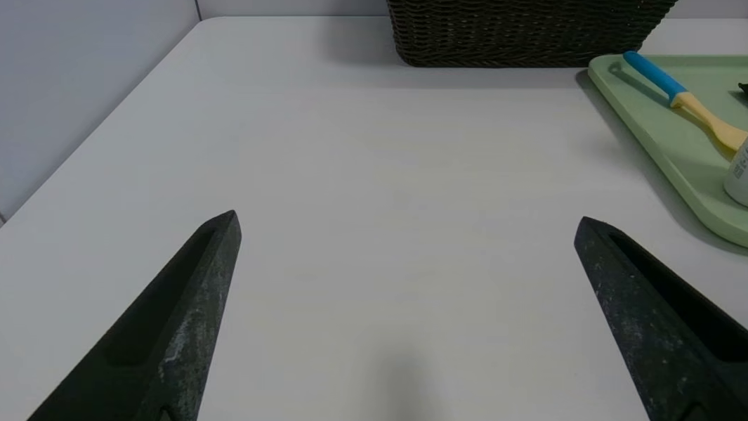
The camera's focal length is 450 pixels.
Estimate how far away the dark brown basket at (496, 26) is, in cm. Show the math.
Physical size ~ 23.6 cm
Opposite edges: (392, 26), (654, 26)
Size in the image = 654 - 392 = 262 px
Distance = focal length * physical size / size in the image = 450 * 23.6 / 262 = 40.5 cm
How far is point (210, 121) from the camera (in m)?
0.376
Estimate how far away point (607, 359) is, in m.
0.204
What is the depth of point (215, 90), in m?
0.419
